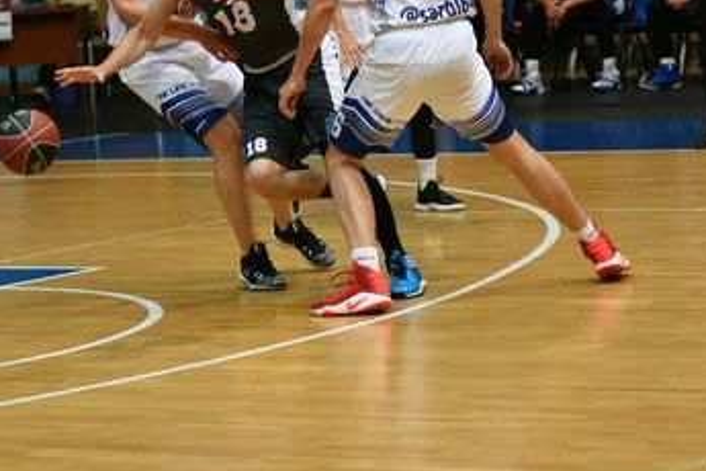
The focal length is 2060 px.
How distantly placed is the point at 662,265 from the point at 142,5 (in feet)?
7.38

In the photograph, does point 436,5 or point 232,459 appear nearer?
point 232,459

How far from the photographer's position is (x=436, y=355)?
6.38m

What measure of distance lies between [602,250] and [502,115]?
25.3 inches

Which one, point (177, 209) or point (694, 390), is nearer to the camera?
point (694, 390)

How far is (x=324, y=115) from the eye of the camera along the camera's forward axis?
24.9 ft

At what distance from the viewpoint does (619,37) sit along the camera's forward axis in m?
18.2

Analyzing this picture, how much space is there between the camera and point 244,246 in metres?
7.98

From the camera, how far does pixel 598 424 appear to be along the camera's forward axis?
5.27 m

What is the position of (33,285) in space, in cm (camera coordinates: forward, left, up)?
(838, 130, -20)

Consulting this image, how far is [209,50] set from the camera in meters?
7.57

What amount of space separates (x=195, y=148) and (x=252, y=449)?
904cm

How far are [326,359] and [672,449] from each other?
170 centimetres

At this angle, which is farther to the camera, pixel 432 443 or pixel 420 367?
pixel 420 367

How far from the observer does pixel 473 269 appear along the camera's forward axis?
8.12 meters

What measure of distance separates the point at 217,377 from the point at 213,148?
77.5 inches

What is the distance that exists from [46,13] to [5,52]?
53 cm

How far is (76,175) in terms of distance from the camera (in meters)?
12.8

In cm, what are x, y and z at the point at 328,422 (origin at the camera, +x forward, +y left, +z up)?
(552, 7, -50)

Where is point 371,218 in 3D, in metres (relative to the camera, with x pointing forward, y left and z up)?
(7.19, -0.06, 0.06)

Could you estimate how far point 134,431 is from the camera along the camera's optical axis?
5536mm

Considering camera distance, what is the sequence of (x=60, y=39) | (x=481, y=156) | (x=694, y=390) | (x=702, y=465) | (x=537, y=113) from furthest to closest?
1. (x=60, y=39)
2. (x=537, y=113)
3. (x=481, y=156)
4. (x=694, y=390)
5. (x=702, y=465)

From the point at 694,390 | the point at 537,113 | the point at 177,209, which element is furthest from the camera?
the point at 537,113
